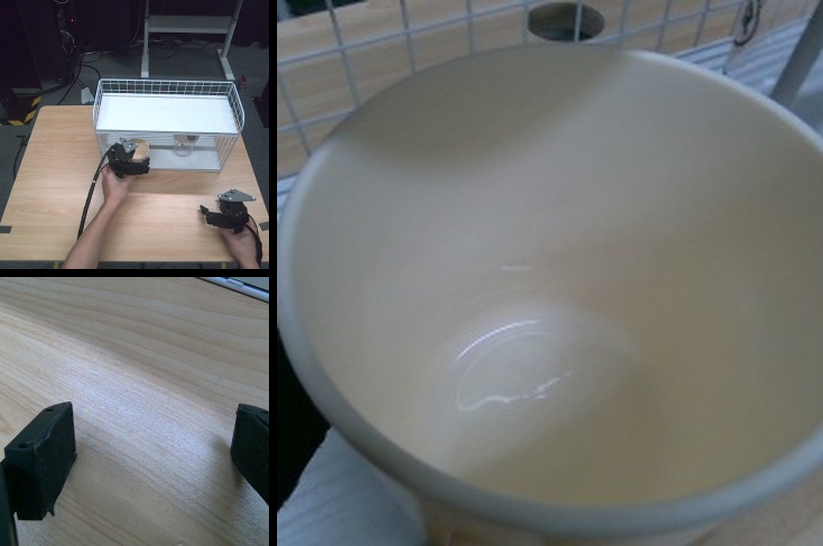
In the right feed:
Query: How far away does the cream paper cup at (580, 282) sit from the point where this was shot? Reply in plain English.
Result: It's 12.7 cm away.
Query: How far away does the spot at (387, 71) sit from the point where this was shot? Reply in plain English.
Result: It's 26.3 cm away.
Query: How far away does the spot at (448, 192) sit from the point where this was shot? Reply in plain English.
Result: It's 9.7 cm away.
